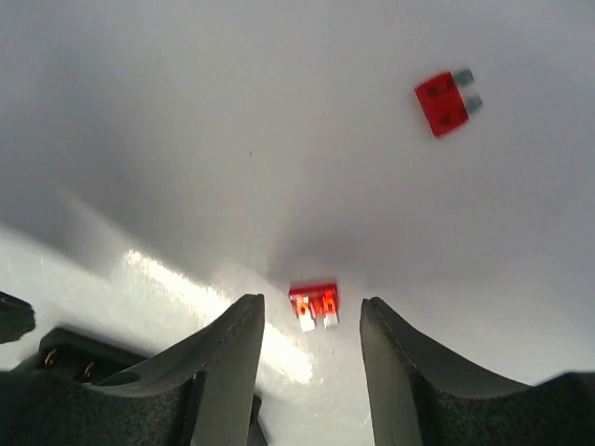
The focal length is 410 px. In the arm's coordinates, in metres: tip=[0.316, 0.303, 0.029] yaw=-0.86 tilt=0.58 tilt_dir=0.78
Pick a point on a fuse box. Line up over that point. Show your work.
Fuse box: pixel (84, 367)
Going straight down, the gripper lands at: (306, 289)
Offset right in the image ≈ -0.091 m
Offset up in the image ≈ -0.032 m
Image right, in the arm's axes = (cos(yaw), sin(yaw)) = (cos(-0.86), sin(-0.86)) = (0.652, -0.758)
Image up, in the arm's axes = (-sin(yaw), cos(yaw)) = (0.758, 0.652)
Move = offset right × image right + offset up × image up = -0.091 × (0.652, -0.758) + (-0.032) × (0.758, 0.652) = (-0.084, 0.048) m
Target = tip + move = (0.316, 0.303) + (-0.084, 0.048) = (0.232, 0.351) m
Length of the move = √((-0.084)² + 0.048²) = 0.097 m
Lined up to begin with (within 0.02 m)? 0.097 ≥ 0.02, so no
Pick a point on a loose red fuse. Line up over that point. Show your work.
Loose red fuse: pixel (314, 305)
Going straight down, the gripper lands at: (306, 289)
Offset right in the image ≈ 0.003 m
Offset up in the image ≈ -0.007 m
Image right, in the arm's axes = (cos(yaw), sin(yaw)) = (cos(-0.86), sin(-0.86)) = (0.652, -0.758)
Image up, in the arm's axes = (-sin(yaw), cos(yaw)) = (0.758, 0.652)
Move = offset right × image right + offset up × image up = 0.003 × (0.652, -0.758) + (-0.007) × (0.758, 0.652) = (-0.003, -0.007) m
Target = tip + move = (0.316, 0.303) + (-0.003, -0.007) = (0.313, 0.296) m
Length of the move = √((-0.003)² + (-0.007)²) = 0.008 m
Lined up to begin with (within 0.02 m)? 0.008 < 0.02, so yes
